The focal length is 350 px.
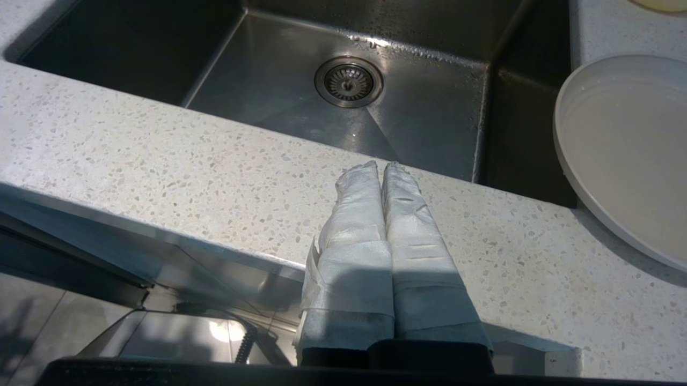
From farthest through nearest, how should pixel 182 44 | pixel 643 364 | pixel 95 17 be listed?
pixel 182 44 → pixel 95 17 → pixel 643 364

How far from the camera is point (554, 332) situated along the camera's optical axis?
21.1 cm

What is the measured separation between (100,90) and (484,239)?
32.3 centimetres

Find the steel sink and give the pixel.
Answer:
(343, 113)

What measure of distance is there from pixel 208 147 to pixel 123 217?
3.03 inches

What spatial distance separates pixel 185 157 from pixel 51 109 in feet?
0.382

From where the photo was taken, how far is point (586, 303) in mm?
221

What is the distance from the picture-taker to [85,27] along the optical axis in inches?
14.48

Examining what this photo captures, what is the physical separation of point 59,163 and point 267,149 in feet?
0.493

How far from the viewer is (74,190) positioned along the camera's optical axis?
24.2cm

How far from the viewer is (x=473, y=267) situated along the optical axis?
0.231m

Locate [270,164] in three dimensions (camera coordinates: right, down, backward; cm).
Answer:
(-5.7, -2.2, -26.2)

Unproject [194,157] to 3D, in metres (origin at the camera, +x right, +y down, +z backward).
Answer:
(-0.115, -0.028, -0.261)

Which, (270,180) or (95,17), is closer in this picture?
(270,180)

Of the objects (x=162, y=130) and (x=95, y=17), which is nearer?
(x=162, y=130)

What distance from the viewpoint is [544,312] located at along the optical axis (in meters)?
0.217

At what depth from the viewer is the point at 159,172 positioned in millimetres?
254

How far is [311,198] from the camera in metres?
0.250
